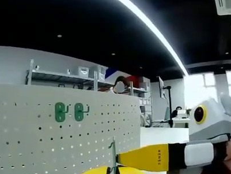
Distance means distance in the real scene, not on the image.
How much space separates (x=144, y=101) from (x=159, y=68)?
5.076ft

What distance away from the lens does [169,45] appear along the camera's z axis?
9.330 feet

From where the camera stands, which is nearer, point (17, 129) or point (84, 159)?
point (17, 129)

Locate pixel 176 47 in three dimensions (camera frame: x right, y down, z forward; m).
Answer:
(1.880, -1.313, 3.337)

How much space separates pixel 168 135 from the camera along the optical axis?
129.6cm

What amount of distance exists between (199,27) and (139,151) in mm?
3477

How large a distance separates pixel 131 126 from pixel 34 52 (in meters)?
2.939

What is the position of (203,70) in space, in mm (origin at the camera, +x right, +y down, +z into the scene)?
(4073, -985, 4622)

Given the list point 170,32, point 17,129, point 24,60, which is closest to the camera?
point 17,129

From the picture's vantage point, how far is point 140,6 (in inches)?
77.57

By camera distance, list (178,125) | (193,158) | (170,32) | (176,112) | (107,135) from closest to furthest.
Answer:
(193,158)
(107,135)
(170,32)
(178,125)
(176,112)

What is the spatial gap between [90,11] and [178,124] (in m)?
3.663

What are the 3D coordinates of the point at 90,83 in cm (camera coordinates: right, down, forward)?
(-65.2, -8.5, 319.1)

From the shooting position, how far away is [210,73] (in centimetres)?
459.2

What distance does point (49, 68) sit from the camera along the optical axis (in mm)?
2622

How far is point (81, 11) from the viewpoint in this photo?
74.64 inches

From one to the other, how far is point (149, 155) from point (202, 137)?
0.100 metres

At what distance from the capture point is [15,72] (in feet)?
6.426

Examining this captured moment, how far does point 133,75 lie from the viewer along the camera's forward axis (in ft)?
16.676

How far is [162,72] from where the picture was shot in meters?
5.174

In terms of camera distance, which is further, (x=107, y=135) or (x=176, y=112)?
(x=176, y=112)

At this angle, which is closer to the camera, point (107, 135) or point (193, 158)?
point (193, 158)

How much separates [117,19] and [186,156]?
264.8cm
